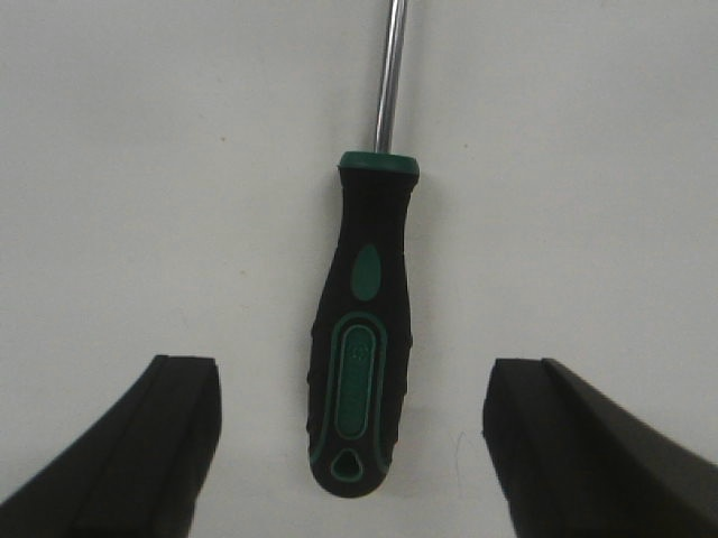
(1) Not the pixel distance, the real one: how far is point (572, 113) from point (177, 405)?
Options: 24.3 centimetres | 54.6 centimetres | 36.4 centimetres | 16.2 centimetres
Solution: 16.2 centimetres
(2) Next, the distance between point (485, 429) and point (357, 299).
Options: 1.7 centimetres | 3.5 centimetres | 7.1 centimetres
Solution: 7.1 centimetres
(3) Work out which of point (177, 405) and point (572, 113) is closer to the camera.
Options: point (177, 405) | point (572, 113)
Solution: point (177, 405)
(4) Quick one: point (485, 429) nearer the lens than point (211, 238)?
Options: No | Yes
Solution: Yes
(5) Depth ordering question: point (357, 299) in front of point (534, 388) relative to the camera?
Options: Yes | No
Solution: No
(6) From where this photo was taken, how far away is point (305, 168)?
Options: 31.1 centimetres | 19.8 centimetres
Solution: 19.8 centimetres
(7) need distance point (305, 168) to point (534, 388)
Options: 7.9 centimetres | 12.2 centimetres
Solution: 12.2 centimetres
